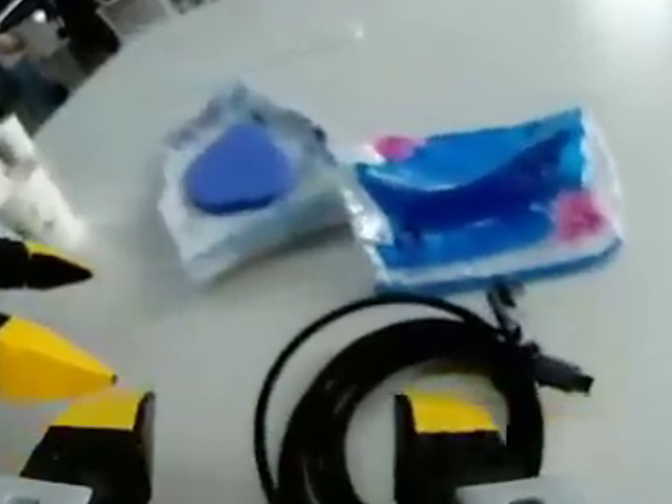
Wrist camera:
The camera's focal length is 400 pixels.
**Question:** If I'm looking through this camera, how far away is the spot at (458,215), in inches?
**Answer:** 7.7 in

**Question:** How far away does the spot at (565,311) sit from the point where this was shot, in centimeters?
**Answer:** 15.7 cm

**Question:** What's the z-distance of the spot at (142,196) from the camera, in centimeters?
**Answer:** 32.4 cm

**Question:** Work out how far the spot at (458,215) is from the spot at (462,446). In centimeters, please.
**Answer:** 13.7 cm

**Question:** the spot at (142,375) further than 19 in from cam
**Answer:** nope

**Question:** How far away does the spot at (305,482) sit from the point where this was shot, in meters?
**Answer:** 0.138 m

